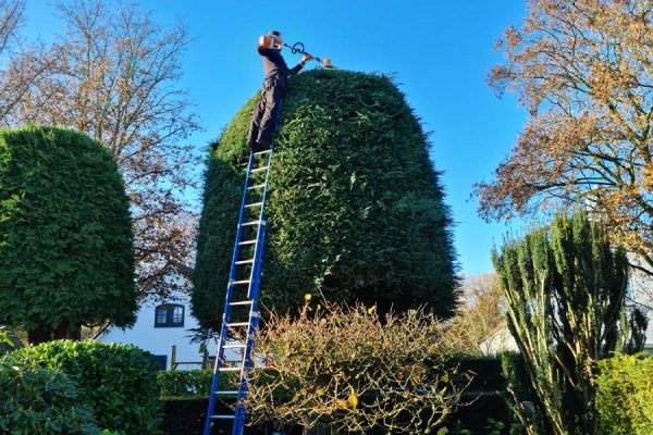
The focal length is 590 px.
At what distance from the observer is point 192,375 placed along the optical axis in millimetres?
9695

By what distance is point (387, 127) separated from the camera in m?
7.57

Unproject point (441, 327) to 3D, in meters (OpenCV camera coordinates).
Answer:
(1.16, 1.12, 5.97)

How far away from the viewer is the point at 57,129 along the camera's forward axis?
27.4ft

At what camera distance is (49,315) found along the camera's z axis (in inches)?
300

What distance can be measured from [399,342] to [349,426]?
0.99m

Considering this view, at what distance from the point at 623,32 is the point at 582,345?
402 inches

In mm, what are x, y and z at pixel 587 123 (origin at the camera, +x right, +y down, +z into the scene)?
(5755, -2079, 13016)

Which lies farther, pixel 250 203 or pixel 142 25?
pixel 142 25

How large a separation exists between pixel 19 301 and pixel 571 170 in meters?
12.6

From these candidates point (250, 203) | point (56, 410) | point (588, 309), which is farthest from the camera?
point (250, 203)

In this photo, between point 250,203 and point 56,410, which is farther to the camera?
point 250,203

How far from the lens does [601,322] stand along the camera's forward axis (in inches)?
233

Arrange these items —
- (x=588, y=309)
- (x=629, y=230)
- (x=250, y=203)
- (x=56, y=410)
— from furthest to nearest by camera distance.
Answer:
(x=629, y=230), (x=250, y=203), (x=588, y=309), (x=56, y=410)

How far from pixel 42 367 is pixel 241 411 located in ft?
6.70

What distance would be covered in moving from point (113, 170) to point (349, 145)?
373 cm

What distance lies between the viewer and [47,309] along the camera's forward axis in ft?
24.9

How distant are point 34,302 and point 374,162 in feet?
15.4

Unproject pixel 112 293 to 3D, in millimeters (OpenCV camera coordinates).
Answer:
(-2939, 1040, 8102)

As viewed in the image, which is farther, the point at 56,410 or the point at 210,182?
the point at 210,182

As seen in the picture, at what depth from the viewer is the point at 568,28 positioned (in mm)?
14609

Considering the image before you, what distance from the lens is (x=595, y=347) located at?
584cm

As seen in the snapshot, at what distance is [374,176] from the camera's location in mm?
7164
